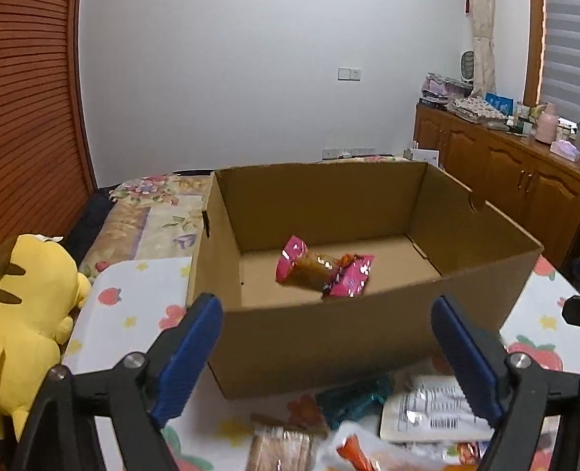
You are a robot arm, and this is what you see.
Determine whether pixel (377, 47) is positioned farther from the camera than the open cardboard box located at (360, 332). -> yes
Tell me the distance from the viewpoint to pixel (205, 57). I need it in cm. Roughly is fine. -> Around 168 cm.
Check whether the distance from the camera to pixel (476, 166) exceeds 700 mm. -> yes
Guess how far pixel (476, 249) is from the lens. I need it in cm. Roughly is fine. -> Its depth is about 31 cm.
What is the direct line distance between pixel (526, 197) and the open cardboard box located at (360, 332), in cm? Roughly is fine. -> Around 155 cm, point to point.
